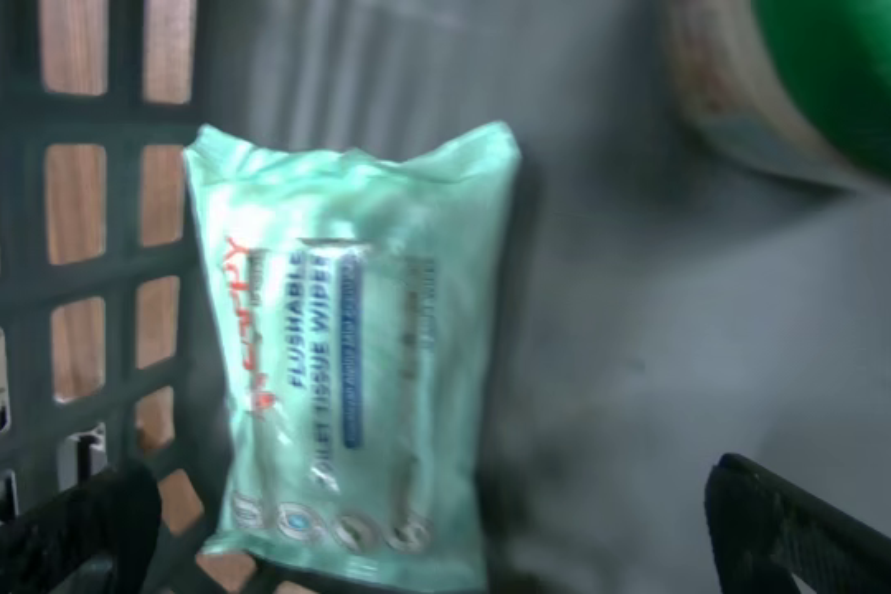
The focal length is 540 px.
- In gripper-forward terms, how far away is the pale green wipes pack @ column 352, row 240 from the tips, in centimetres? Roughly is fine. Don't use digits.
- four centimetres
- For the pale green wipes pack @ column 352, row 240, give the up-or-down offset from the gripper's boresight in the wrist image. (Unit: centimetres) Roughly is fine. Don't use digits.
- up: three centimetres
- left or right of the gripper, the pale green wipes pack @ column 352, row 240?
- left
